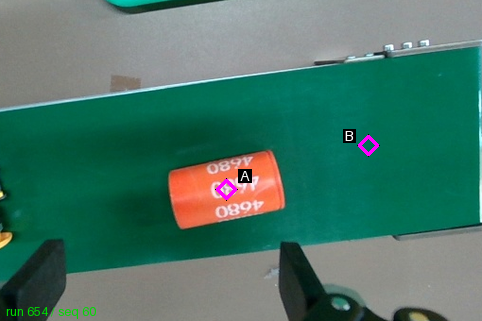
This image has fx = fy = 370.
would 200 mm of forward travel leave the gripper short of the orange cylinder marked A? no
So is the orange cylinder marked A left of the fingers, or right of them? right
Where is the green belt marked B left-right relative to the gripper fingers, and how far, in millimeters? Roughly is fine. 148 right
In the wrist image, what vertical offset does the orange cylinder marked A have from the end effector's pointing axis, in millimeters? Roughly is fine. 3 up
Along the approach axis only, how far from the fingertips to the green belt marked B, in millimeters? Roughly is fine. 134
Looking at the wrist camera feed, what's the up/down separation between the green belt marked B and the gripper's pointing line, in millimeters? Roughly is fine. 22 up
